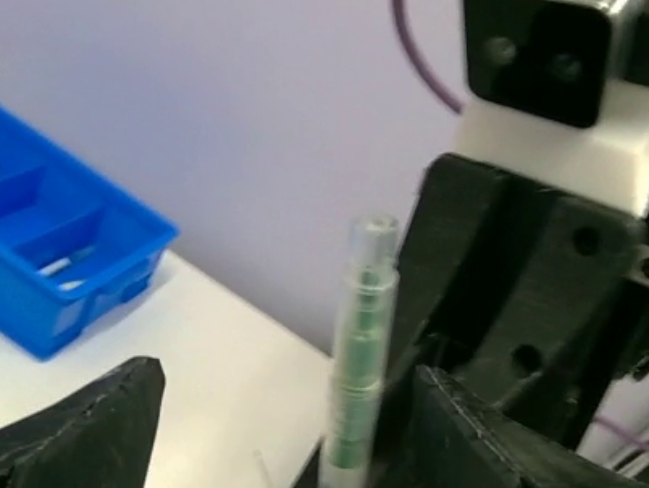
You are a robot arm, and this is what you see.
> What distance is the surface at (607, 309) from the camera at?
6.2 in.
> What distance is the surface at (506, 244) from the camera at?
7.1 in.
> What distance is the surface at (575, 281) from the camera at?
6.1 in.
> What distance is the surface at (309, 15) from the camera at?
28.2 in.
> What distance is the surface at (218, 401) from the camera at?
24.9 in.
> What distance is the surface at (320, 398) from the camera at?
28.4 in.
